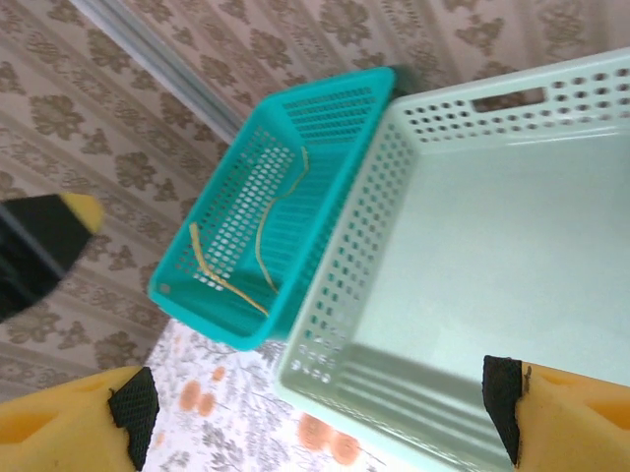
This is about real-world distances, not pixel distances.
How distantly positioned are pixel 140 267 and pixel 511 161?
60.3 centimetres

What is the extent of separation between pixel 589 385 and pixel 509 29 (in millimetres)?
403

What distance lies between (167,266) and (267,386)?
21.1cm

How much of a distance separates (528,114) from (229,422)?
1.530ft

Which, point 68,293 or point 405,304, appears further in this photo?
point 68,293

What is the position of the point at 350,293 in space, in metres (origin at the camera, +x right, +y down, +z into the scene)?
(0.034, 0.059, 0.396)

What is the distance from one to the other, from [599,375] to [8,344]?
71.5 centimetres

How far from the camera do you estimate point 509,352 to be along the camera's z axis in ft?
1.02

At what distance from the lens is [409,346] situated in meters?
0.36

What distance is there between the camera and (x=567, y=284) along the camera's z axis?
30.9 cm

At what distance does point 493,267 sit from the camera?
354mm

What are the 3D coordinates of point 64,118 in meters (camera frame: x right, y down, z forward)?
(-0.385, -0.178, 0.578)

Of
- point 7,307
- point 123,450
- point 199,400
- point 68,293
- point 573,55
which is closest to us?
point 123,450

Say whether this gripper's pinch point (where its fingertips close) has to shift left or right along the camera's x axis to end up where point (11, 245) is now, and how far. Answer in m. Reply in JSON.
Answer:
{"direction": "left", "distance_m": 0.189}

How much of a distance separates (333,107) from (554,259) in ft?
1.11

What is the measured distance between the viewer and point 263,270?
54.6 cm

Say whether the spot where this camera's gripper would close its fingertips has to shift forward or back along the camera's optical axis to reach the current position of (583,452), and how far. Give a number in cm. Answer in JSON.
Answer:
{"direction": "back", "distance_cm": 3.1}

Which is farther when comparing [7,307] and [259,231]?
[259,231]

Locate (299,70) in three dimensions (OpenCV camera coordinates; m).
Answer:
(-0.027, -0.242, 0.560)

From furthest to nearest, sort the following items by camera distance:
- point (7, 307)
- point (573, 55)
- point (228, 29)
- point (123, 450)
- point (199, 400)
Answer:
point (228, 29) > point (199, 400) > point (573, 55) > point (7, 307) > point (123, 450)

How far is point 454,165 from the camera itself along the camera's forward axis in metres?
0.44

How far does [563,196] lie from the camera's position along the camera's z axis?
1.140 ft

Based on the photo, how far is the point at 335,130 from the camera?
1.860ft

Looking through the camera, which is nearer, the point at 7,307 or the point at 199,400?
the point at 7,307

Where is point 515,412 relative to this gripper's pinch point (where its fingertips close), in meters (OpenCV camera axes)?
(0.042, 0.003, -0.010)

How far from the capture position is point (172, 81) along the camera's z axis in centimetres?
67.1

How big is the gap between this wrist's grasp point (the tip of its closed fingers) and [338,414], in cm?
21.4
